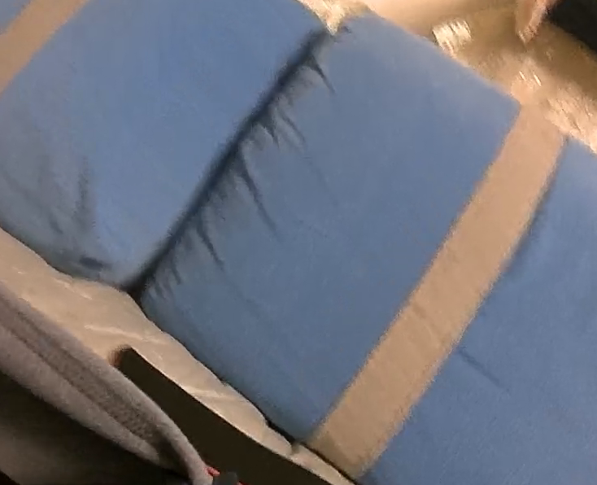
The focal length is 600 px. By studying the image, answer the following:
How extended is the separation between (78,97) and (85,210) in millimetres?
93

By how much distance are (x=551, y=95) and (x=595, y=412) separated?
1.035 ft

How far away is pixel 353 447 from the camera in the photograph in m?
0.397

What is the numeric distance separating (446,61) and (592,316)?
23.2cm

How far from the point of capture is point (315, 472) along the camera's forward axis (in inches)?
15.34

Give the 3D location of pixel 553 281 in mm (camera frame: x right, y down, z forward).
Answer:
(186, 22, 411)

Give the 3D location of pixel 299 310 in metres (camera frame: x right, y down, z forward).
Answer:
(0.001, 0.046, 0.414)

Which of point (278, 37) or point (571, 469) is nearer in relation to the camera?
point (571, 469)

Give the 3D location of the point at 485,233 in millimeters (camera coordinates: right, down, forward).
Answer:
(134, -10, 420)

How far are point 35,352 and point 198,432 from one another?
0.216 metres

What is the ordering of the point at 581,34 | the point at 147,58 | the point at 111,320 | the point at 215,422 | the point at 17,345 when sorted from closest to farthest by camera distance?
the point at 17,345 → the point at 215,422 → the point at 111,320 → the point at 147,58 → the point at 581,34

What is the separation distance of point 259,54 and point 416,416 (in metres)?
0.312

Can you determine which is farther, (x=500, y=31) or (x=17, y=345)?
(x=500, y=31)

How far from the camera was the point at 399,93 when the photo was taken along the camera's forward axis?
45.5 cm

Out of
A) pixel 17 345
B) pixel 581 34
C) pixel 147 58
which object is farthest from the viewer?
pixel 581 34

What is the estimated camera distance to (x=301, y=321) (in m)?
0.413

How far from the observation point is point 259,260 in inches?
16.71

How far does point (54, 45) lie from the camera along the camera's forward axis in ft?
1.468

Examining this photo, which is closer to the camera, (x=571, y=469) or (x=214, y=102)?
(x=571, y=469)

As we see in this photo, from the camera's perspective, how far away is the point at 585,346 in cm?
39.8

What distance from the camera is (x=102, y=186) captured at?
0.432 meters

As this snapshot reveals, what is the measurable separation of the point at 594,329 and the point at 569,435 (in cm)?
7.7

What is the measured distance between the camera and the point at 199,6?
480mm
